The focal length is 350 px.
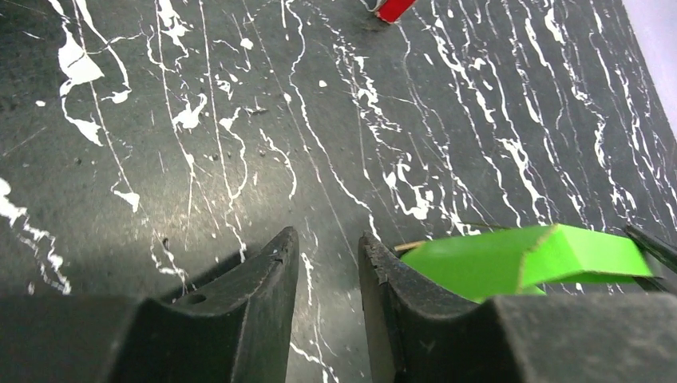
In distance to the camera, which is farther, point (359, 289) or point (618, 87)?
point (618, 87)

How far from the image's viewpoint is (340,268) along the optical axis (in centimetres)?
19.4

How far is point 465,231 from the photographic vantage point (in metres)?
0.25

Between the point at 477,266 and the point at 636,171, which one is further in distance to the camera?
the point at 636,171

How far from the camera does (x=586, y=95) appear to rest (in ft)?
1.27

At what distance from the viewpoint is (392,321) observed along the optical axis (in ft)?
0.24

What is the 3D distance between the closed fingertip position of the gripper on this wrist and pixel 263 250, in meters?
0.04

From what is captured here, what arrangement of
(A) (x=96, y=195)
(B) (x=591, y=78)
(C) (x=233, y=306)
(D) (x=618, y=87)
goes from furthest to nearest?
(D) (x=618, y=87)
(B) (x=591, y=78)
(A) (x=96, y=195)
(C) (x=233, y=306)

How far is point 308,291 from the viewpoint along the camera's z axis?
182 millimetres

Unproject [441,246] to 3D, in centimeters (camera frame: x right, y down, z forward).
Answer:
(6.1, 2.9, 19.2)

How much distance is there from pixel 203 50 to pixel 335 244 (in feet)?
0.41

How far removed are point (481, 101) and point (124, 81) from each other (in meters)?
0.26

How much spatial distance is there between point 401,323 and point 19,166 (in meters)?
0.15

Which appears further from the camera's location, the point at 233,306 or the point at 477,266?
the point at 477,266

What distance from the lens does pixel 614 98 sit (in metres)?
0.43

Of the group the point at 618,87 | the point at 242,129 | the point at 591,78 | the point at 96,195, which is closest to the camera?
the point at 96,195

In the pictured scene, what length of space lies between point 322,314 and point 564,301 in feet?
0.53

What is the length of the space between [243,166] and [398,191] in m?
0.10

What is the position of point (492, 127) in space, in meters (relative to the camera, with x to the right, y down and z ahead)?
(0.135, -0.057, 0.289)

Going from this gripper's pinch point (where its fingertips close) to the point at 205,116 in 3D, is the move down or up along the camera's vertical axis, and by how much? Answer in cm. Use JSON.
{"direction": "up", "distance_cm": 5.6}

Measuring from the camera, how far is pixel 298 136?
0.641 ft

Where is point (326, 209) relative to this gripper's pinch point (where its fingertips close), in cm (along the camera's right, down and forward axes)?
(-0.1, -0.9, 4.7)

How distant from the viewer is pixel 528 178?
0.30m

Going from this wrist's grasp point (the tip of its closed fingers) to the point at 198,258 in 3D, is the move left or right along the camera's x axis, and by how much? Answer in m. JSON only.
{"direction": "left", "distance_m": 0.059}

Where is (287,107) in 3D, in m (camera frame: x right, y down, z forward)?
(-0.026, -0.049, 0.195)

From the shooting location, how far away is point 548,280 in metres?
0.15

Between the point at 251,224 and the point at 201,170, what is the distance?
0.04 m
